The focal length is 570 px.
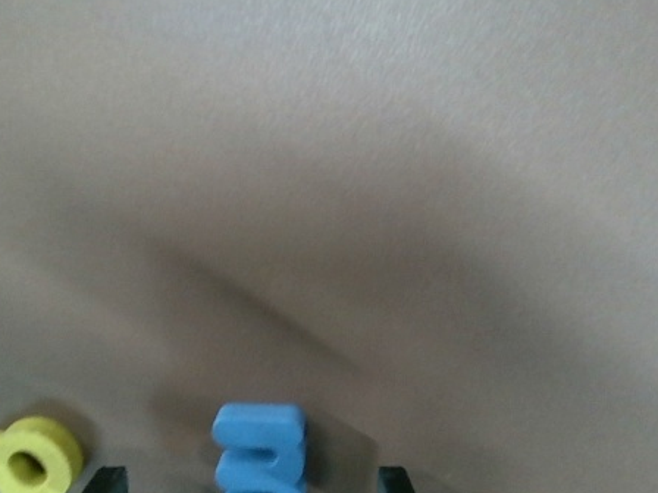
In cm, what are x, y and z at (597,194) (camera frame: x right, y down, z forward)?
(6.2, -1.2, 13.8)

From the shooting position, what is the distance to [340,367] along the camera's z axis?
0.148 meters

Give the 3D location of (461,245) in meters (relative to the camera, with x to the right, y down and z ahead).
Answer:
(0.032, 0.000, 0.141)

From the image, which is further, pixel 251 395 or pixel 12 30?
pixel 251 395

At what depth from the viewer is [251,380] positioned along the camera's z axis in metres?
0.149

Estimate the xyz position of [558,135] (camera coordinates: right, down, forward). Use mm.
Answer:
(52, -25, 134)

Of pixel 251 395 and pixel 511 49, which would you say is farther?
pixel 251 395

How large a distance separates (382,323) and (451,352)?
0.064ft

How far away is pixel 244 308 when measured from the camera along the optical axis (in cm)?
14.4

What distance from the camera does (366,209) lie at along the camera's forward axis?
5.45 inches

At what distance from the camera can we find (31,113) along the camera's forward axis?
132 mm

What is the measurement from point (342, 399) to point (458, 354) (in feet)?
0.107

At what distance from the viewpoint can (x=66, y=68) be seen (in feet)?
0.427

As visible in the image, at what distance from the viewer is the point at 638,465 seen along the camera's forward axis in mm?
155

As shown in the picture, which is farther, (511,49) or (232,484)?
(232,484)

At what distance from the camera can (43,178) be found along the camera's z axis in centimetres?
13.6

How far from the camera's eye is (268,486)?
0.151 metres

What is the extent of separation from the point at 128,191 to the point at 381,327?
0.072m

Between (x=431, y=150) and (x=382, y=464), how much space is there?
0.280ft

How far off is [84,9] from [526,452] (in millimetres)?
156

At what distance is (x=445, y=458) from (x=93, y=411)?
98mm
